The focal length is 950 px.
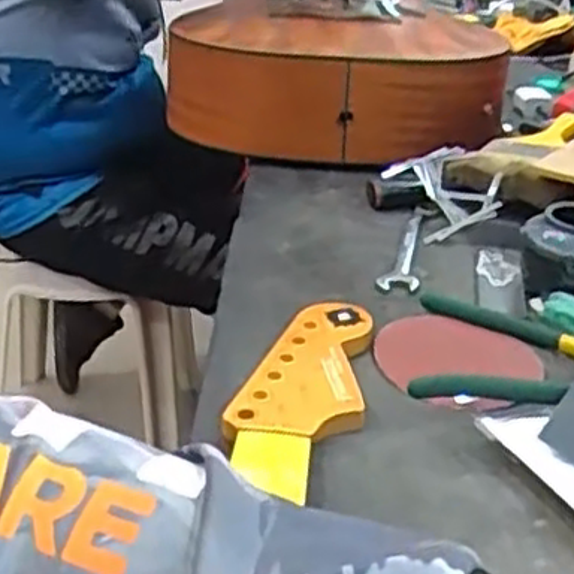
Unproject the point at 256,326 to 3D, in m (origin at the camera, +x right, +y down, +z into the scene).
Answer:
(-0.022, 0.028, 0.695)

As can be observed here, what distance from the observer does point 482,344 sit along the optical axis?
0.705 meters

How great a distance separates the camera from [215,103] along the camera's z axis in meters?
1.045

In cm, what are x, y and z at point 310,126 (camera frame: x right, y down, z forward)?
(2.6, -18.3, 107.2)

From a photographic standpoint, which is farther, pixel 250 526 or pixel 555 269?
pixel 555 269

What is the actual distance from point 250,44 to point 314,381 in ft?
1.543

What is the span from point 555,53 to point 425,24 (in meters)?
0.428

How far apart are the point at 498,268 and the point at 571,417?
0.258 m

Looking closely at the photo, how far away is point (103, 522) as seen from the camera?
0.244 m

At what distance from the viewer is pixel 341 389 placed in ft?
2.092

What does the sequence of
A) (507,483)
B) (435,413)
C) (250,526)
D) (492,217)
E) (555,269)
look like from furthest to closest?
(492,217) > (555,269) > (435,413) > (507,483) > (250,526)

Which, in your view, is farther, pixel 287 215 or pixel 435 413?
pixel 287 215

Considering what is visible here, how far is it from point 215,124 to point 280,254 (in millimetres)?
295

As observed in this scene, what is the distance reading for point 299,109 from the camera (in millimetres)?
1050

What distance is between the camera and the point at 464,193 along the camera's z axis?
2.977 feet

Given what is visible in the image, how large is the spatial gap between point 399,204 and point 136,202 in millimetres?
558

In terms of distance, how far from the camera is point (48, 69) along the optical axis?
4.242 ft

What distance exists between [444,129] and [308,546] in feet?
2.794

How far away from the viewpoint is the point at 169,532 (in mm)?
243

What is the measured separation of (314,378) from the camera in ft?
2.107

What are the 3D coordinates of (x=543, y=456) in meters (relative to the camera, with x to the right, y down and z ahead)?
(0.147, 0.097, 0.552)

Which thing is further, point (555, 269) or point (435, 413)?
point (555, 269)

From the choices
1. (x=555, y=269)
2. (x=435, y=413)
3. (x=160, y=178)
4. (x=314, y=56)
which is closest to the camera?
(x=435, y=413)
